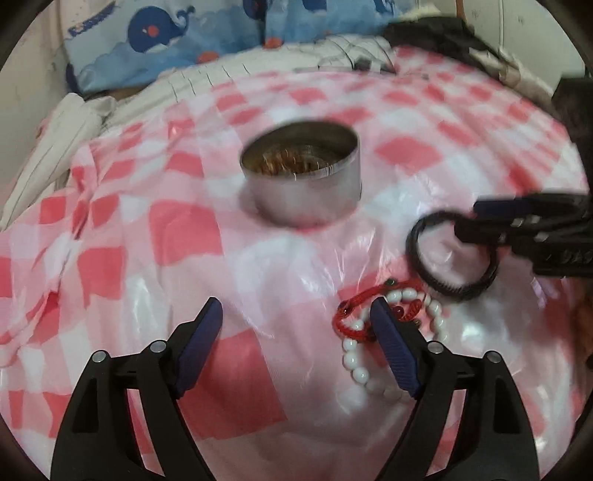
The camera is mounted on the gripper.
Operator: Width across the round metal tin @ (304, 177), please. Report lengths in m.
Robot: I'd put it at 0.085 m.
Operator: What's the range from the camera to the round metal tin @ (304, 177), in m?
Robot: The round metal tin @ (304, 177) sits about 0.141 m away.
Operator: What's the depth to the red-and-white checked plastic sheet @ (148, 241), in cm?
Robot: About 13.1 cm from the camera.
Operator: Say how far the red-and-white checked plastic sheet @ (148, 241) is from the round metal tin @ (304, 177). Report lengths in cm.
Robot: I get 11.2 cm.
